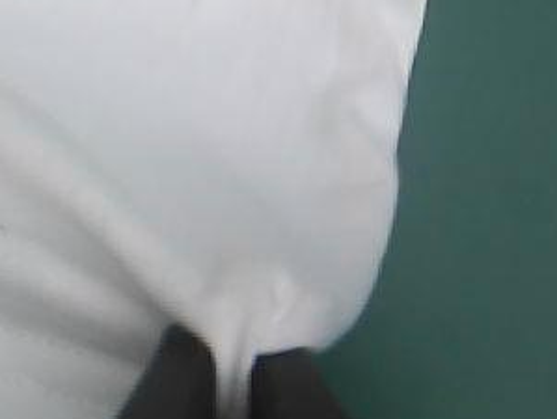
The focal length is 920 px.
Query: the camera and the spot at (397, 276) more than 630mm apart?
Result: No.
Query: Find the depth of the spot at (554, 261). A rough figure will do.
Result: Approximately 296mm.
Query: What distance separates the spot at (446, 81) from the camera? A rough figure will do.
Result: Approximately 305mm.
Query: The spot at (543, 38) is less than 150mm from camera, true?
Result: No.
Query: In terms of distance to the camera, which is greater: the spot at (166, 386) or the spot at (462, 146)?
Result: The spot at (462, 146).
